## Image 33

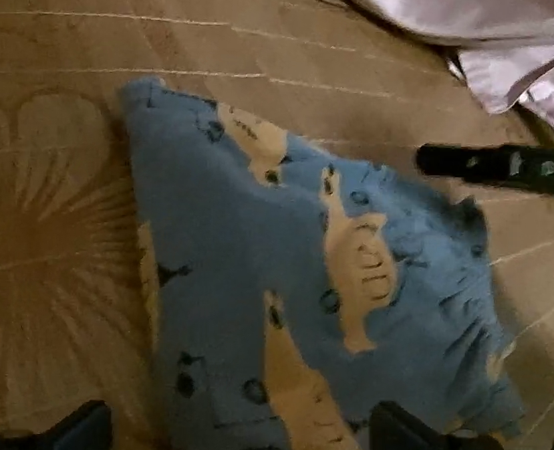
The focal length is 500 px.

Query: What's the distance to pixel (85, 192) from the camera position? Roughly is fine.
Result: About 21 centimeters.
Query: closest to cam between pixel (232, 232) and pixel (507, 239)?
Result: Pixel (232, 232).
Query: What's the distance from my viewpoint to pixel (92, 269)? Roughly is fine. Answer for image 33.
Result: About 19 centimeters.
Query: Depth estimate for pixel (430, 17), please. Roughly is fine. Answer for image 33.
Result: About 56 centimeters.
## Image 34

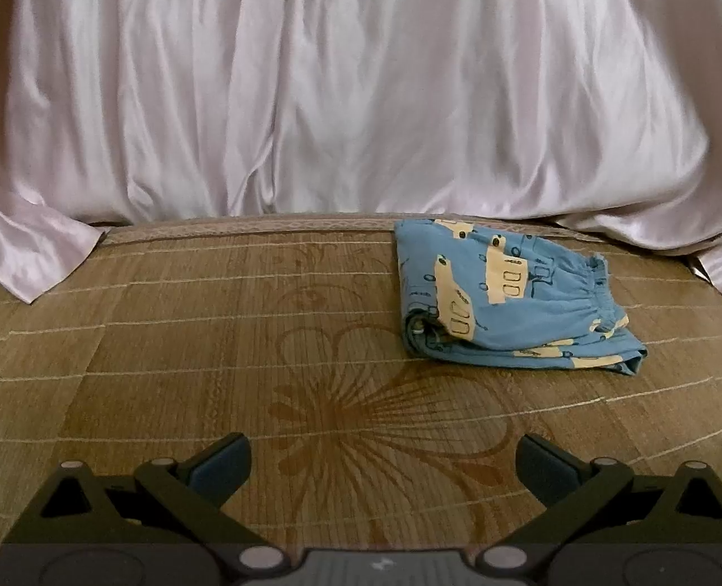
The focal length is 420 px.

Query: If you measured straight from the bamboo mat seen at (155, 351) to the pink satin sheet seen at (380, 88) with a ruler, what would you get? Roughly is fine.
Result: About 36 centimeters.
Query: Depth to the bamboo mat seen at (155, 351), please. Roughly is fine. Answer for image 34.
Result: About 28 centimeters.
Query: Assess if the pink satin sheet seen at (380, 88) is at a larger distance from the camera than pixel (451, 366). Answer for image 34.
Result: Yes.
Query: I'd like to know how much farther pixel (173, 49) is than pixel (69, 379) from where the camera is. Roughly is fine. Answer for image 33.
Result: About 16 centimeters.
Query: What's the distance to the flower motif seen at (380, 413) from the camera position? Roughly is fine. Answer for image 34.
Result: About 25 centimeters.
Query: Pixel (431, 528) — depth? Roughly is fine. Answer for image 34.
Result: About 18 centimeters.
